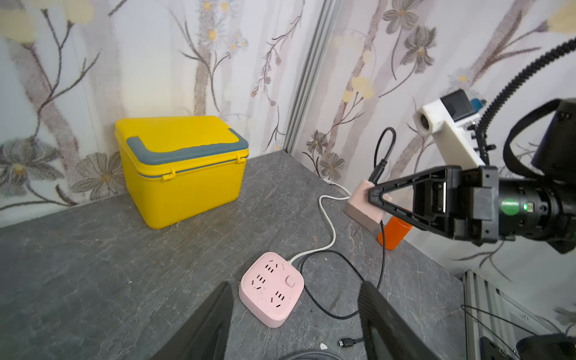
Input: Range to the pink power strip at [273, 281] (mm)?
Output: Roughly 360mm.
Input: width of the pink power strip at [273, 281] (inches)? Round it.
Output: Roughly 4in.
